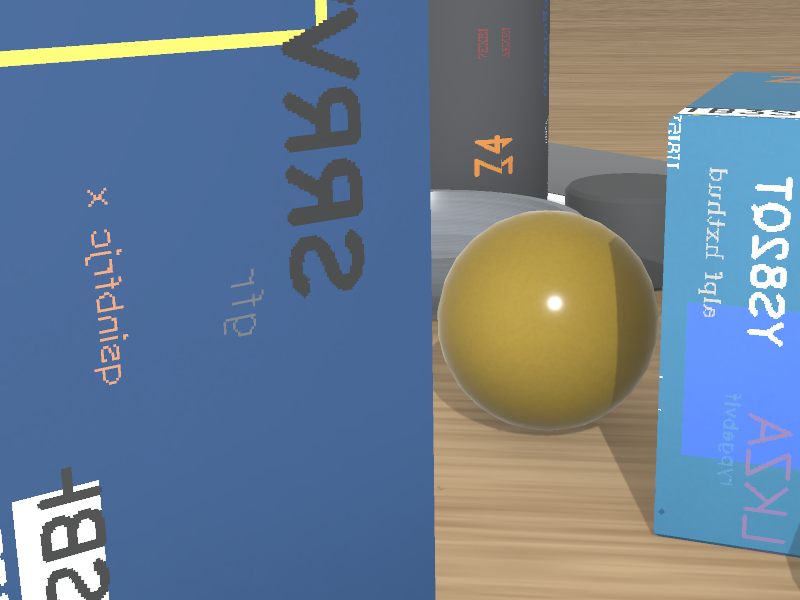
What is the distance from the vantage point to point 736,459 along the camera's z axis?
21.0 centimetres

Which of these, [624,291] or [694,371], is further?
[624,291]

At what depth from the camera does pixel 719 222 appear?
201 millimetres

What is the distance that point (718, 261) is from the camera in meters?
0.20

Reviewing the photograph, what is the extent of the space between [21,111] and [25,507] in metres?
0.04

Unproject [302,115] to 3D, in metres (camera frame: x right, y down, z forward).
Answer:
(-0.011, -0.022, 0.158)

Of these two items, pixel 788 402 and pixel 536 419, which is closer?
pixel 788 402

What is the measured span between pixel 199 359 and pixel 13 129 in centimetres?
3.5

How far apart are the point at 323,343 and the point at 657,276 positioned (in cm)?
20.6

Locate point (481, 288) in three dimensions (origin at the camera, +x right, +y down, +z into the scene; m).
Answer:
(0.015, -0.002, 0.247)

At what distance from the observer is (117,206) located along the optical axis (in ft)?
0.48

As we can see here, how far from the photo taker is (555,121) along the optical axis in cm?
65.3

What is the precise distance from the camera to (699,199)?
0.20 meters

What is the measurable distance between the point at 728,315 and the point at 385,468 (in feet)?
0.20

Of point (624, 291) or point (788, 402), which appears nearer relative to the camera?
point (788, 402)

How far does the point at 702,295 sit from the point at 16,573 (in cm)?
10.9

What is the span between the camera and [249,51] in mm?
152

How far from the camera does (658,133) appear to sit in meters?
0.61

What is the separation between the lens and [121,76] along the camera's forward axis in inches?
5.68

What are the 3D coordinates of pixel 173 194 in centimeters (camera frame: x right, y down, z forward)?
(-2.5, -1.2, 15.1)

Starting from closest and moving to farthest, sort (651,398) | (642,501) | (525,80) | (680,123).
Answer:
(680,123)
(642,501)
(651,398)
(525,80)

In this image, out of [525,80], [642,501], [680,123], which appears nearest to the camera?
[680,123]

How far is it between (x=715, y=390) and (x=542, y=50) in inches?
8.17
